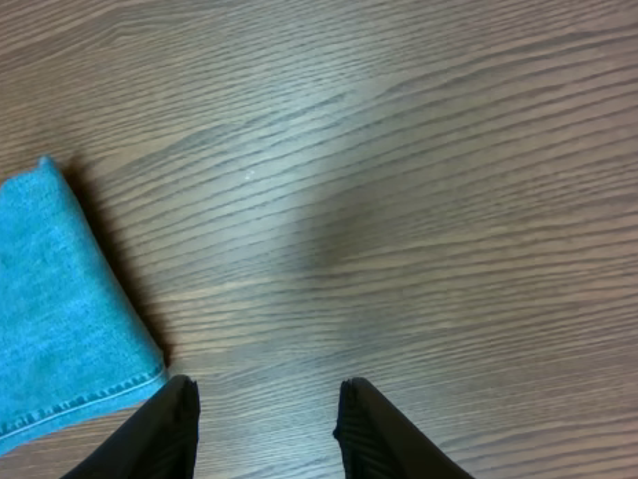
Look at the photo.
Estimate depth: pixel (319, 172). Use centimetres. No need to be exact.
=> Approx. 34 cm.
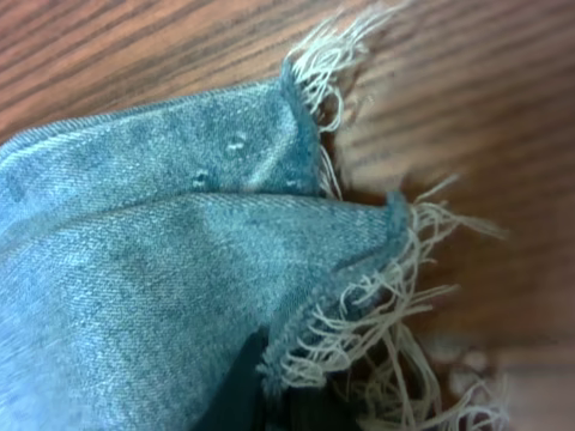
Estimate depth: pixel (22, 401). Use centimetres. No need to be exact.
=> Approx. 12 cm.
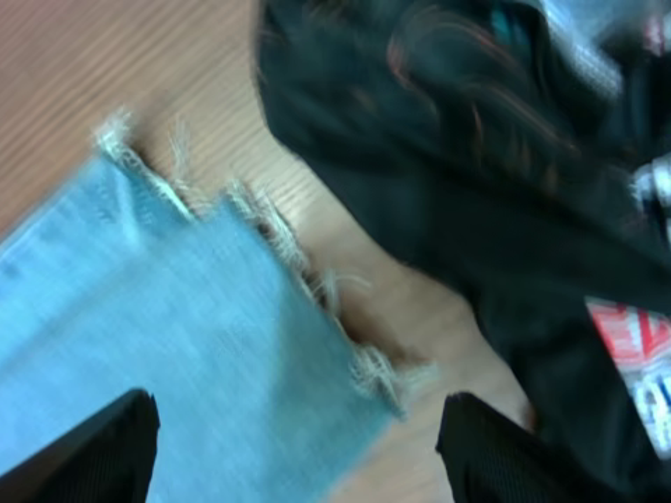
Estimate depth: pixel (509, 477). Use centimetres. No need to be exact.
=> Approx. 7 cm.
